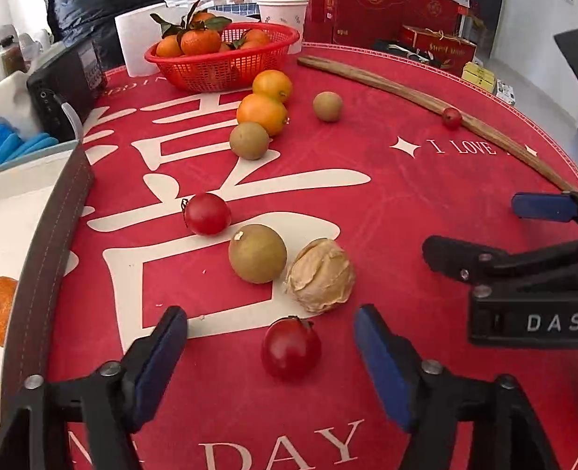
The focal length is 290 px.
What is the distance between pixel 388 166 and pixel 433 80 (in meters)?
0.247

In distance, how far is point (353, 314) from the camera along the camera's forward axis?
0.124 m

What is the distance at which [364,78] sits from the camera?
0.903 ft

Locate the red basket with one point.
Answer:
[226, 58]

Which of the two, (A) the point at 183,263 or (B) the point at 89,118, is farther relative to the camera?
(B) the point at 89,118

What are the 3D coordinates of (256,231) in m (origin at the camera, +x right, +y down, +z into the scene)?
(-0.014, -0.002, 0.122)

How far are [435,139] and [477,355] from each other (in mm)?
181

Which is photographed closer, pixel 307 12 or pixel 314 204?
pixel 314 204

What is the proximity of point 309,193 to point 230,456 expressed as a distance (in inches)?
5.64

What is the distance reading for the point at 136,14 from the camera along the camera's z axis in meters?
0.246

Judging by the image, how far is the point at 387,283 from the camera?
134mm

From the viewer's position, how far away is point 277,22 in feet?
0.987

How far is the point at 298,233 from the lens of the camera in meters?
0.152

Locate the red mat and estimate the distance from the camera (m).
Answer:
(324,207), 0.163 m

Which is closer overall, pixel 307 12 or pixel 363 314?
pixel 363 314

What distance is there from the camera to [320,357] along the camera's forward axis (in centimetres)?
11.2

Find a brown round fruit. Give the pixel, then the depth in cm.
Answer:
(257,253), 11.7 cm

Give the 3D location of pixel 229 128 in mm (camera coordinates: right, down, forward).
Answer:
(-46, -85, 215)

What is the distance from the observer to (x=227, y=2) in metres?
1.052

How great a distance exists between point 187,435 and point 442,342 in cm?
11.9

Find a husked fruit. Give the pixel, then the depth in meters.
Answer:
(320,275), 0.110 meters
